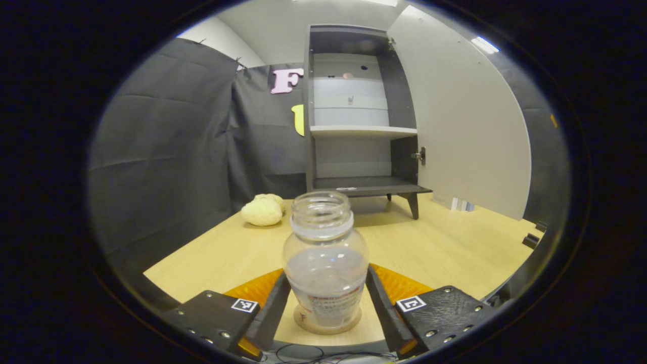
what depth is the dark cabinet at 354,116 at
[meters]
0.412 meters
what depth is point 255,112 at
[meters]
0.618 meters
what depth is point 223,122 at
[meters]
0.574 meters
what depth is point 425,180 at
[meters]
0.242 meters
